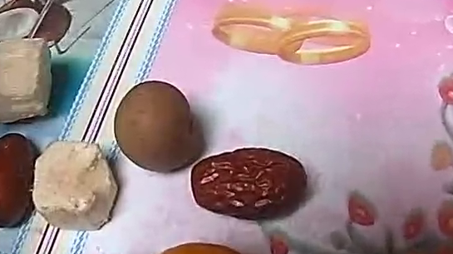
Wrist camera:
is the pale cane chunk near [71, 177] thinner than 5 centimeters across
yep
